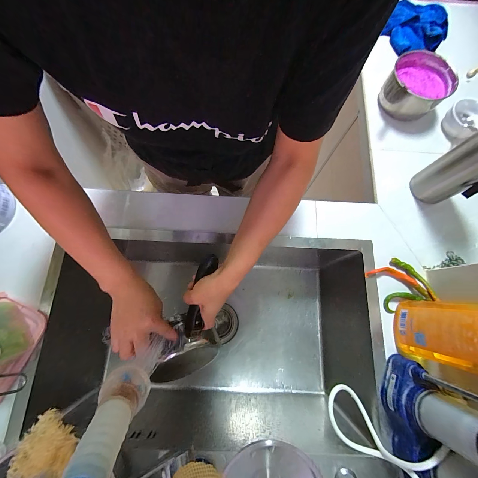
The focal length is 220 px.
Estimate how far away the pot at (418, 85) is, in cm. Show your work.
Edge pixels: (382, 110), (446, 61)
True span ~ 19.1 cm
Span in the image = sqrt((446 - 382)**2 + (110 - 61)**2) = 81 px
Distance from the camera = focal length * true span / span in the image = 220 * 19.1 / 81 = 51.9 cm
